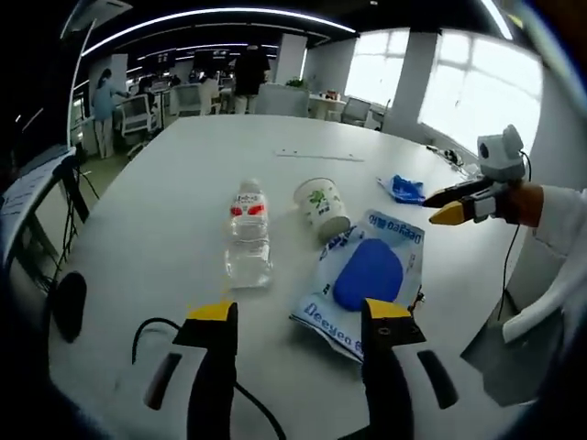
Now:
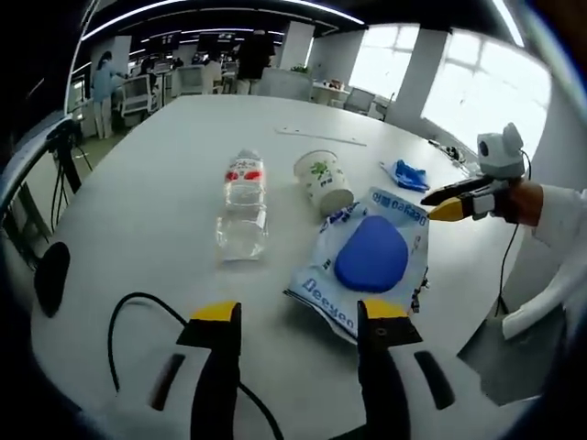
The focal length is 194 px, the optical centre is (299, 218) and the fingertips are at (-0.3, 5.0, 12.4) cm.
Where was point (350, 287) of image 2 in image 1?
[348, 308]
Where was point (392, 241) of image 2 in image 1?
[387, 262]
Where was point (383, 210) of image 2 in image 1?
[379, 232]
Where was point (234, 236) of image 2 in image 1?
[241, 266]
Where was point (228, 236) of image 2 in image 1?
[236, 267]
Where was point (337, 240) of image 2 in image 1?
[335, 265]
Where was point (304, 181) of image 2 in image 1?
[303, 209]
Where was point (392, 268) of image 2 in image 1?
[387, 287]
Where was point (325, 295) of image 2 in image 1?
[325, 317]
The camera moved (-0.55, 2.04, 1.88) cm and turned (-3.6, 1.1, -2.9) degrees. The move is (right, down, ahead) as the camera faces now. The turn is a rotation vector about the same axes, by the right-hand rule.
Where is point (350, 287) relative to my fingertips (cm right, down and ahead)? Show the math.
In image 1: (348, 308)
Lens distortion: small
Without the rotation = (348, 308) rotated by (3.6, -1.1, 2.9) degrees = (339, 295)
Disparity in x = 339 - 350 = -11 px
Pixels from centre = 339 - 299 = 40 px
Depth = (focal length * move right - pixels from centre * move ahead) / disparity = (194 * (-0.55) - 40 * 1.88) / (-11) = (-106.7 - 75.2) / (-11) = -181.9 / (-11) = 16.5 cm
Right of the camera: about 4.7 cm
Down from the camera: about 6.3 cm
Offset = (right, down, depth) - fingertips = (4.7, 6.3, 16.5) - (-0.3, 5.0, 12.4) = (5.0, 1.3, 4.1) cm
Would the fingertips close on that exact spot? no
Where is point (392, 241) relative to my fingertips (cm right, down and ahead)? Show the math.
In image 1: (387, 262)
Lens distortion: small
Without the rotation = (387, 262) rotated by (3.6, -1.1, 2.9) degrees = (379, 253)
Disparity in x = 379 - 392 = -13 px
Pixels from centre = 379 - 299 = 80 px
Depth = (focal length * move right - pixels from centre * move ahead) / disparity = (194 * (-0.55) - 80 * 1.88) / (-13) = (-106.7 - 150.4) / (-13) = -257.1 / (-13) = 19.8 cm
Right of the camera: about 10.4 cm
Down from the camera: about 2.6 cm
Offset = (right, down, depth) - fingertips = (10.4, 2.6, 19.8) - (-0.3, 5.0, 12.4) = (10.7, -2.4, 7.4) cm
Would the fingertips close on that exact spot? no
